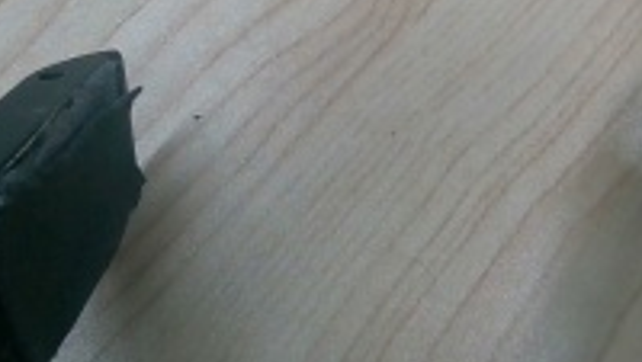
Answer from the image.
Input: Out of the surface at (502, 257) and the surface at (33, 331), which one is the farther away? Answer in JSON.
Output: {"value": "surface at (502, 257)"}
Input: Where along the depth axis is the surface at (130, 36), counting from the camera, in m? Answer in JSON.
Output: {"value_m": 0.112}
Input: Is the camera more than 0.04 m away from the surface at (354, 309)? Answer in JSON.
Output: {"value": true}
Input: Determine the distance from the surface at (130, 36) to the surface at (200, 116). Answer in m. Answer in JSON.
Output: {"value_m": 0.019}
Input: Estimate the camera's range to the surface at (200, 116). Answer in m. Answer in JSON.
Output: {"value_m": 0.107}
